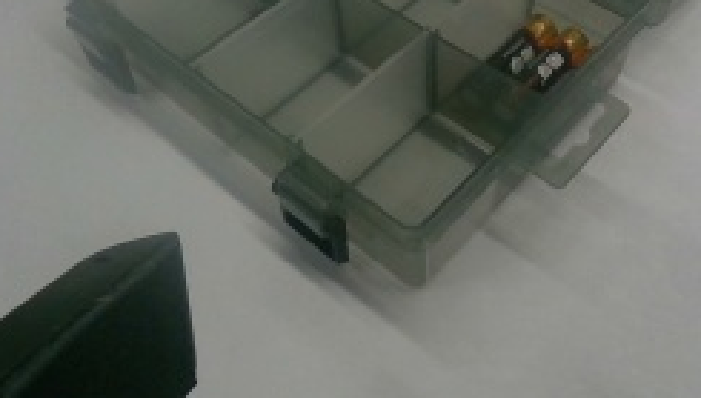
How far back from the lens is point (648, 130)? Reply in plain English.
229 mm, roughly.
Can you tell how far point (479, 347) is from the camera? Reply in plain English.
It's roughly 192 mm from the lens.
Let me know the depth of point (141, 153). Reply in plain English.
Estimated at 253 mm.
Tell me if point (436, 15) is farther away than point (121, 21). Return a boolean.
true
For this image, determine the depth of point (213, 376). Reply in plain English.
Approximately 199 mm.
What is the depth value of point (376, 4)? Reply in plain English.
Point (376, 4) sits about 223 mm away.
